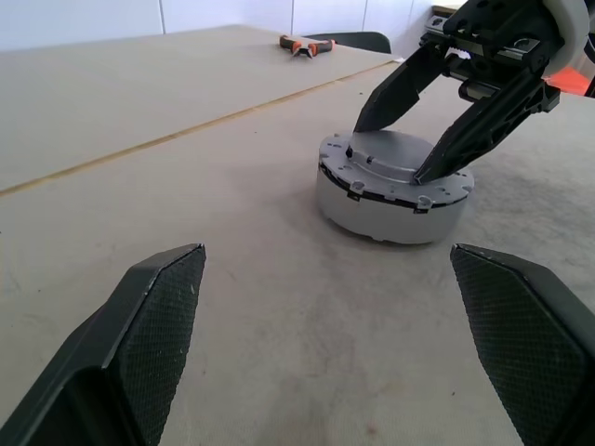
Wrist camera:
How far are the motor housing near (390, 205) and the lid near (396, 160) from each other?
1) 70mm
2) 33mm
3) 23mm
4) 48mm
2) 33mm

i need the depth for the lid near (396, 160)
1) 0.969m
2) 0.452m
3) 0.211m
3) 0.211m

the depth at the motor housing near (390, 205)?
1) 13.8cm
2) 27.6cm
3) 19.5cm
3) 19.5cm

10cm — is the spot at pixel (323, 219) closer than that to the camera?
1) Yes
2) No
2) No

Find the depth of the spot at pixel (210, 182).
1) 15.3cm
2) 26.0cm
2) 26.0cm

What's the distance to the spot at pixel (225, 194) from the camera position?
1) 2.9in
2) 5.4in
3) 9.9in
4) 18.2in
3) 9.9in

